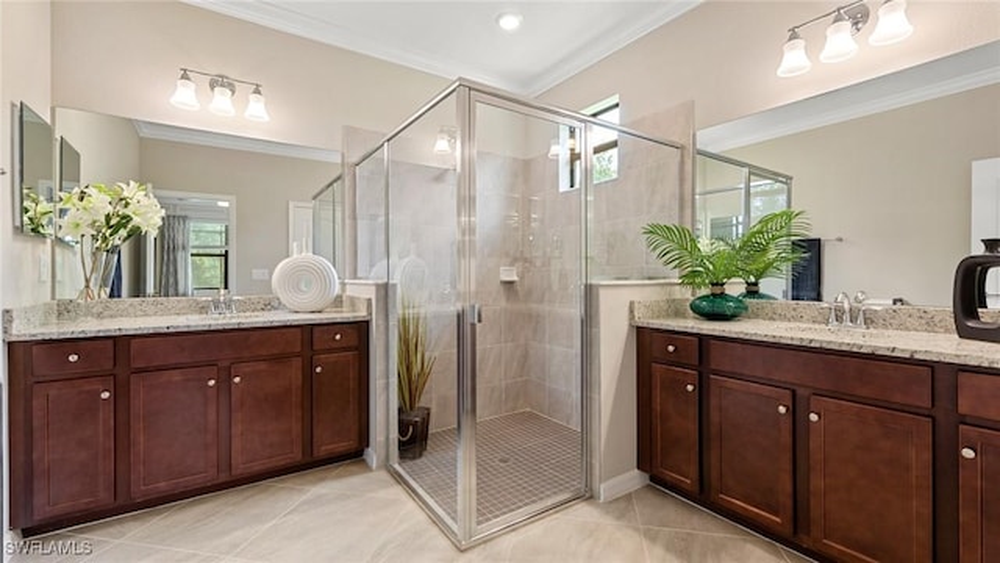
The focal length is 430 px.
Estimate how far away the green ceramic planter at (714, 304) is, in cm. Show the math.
Opposite edges: (689, 304), (747, 305)
Physical span ≈ 30.2 cm
Span in the image = √((747 - 689)² + (305 - 304)²) = 58 px
Depth = focal length · physical span / span in the image = 430 · 30.2 / 58 = 223.9 cm
